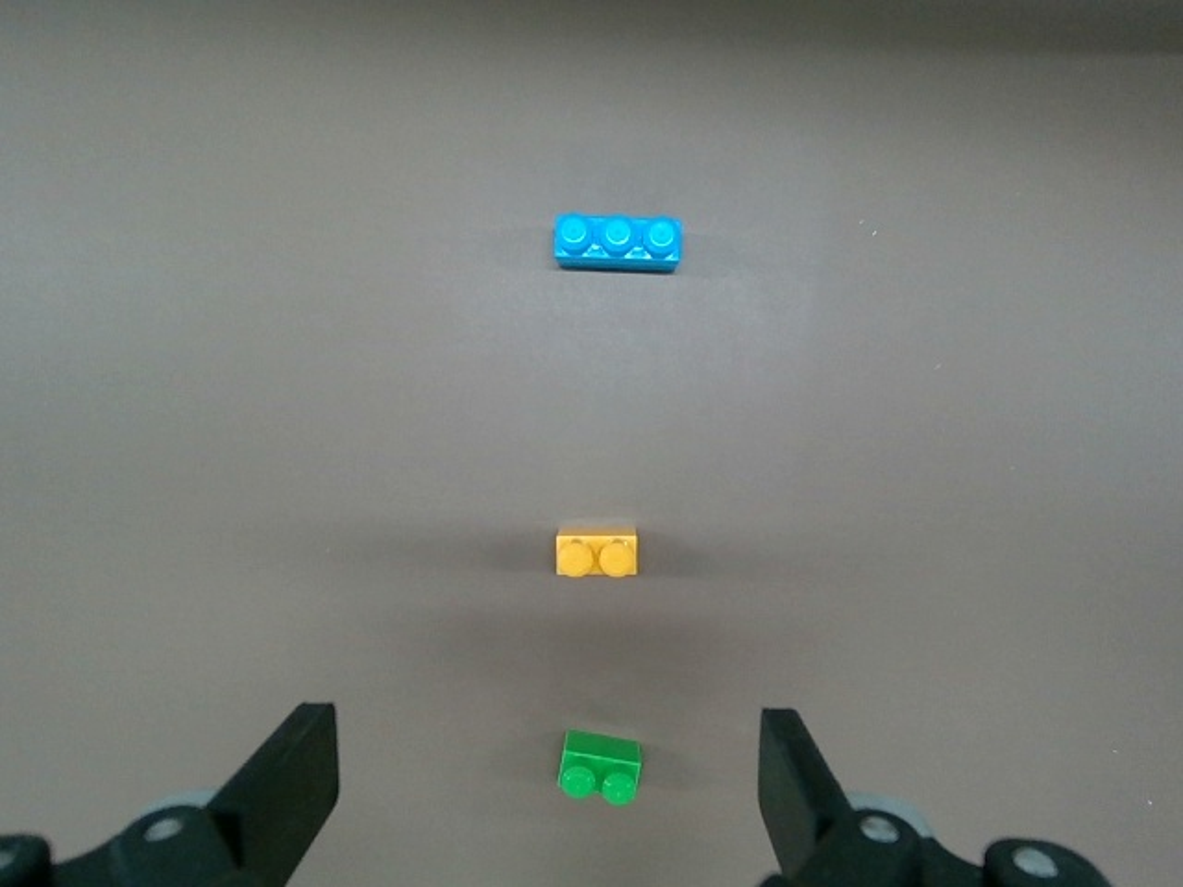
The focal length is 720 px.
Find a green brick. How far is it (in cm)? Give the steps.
Position in the image: (601, 765)
Edge pixels: (560, 761), (639, 775)
Apparent size = √((639 − 560)² + (775 − 761)²) = 80 px
True size ≈ 6.2 cm
Depth = focal length × true size ÷ apparent size = 720 × 6.2 ÷ 80 = 55.8 cm
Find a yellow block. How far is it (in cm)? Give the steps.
Position in the image: (585, 549)
Edge pixels: (557, 552), (636, 552)
Apparent size = 636 − 557 = 79 px
True size ≈ 6.0 cm
Depth = focal length × true size ÷ apparent size = 720 × 6.0 ÷ 79 = 54.7 cm
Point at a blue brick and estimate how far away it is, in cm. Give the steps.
Position in the image: (588, 241)
Edge pixels: (554, 241), (680, 246)
Apparent size = √((680 − 554)² + (246 − 241)²) = 126 px
True size ≈ 9.2 cm
Depth = focal length × true size ÷ apparent size = 720 × 9.2 ÷ 126 = 52.6 cm
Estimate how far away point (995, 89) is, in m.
0.559
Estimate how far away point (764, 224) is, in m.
0.568
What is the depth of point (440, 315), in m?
0.574
